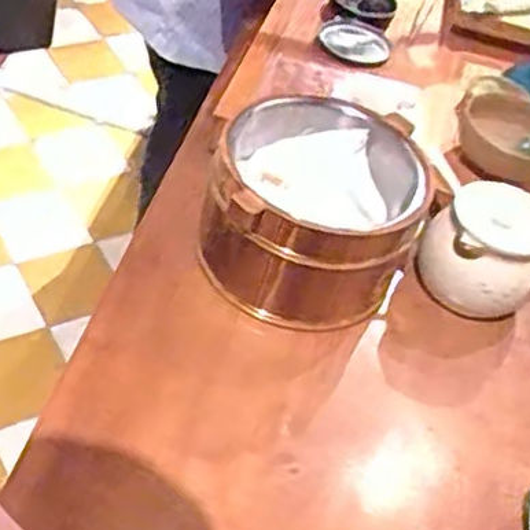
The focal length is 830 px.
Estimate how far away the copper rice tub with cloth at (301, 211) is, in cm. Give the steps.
Edges: (311, 95), (311, 330)
Actual span ≈ 22.1 cm
Span in pixels = 330 − 95 = 235 px
Depth = focal length × actual span ÷ span in pixels = 830 × 22.1 ÷ 235 = 78.1 cm
